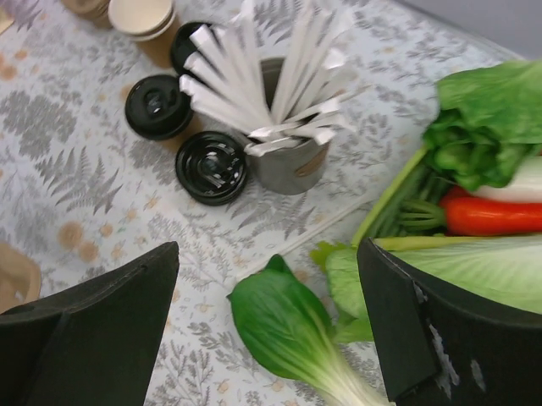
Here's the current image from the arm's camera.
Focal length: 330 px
Question: Vector, fingertips to the cup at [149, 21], camera axes x right, y up, z backward, cm.
Answer: (-15.8, 26.2, -28.3)

Question: from the fingertips to the black lid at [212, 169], what's the x, y, z offset in cm? axes are x right, y up, z backward.
Answer: (-7.5, 6.7, -28.3)

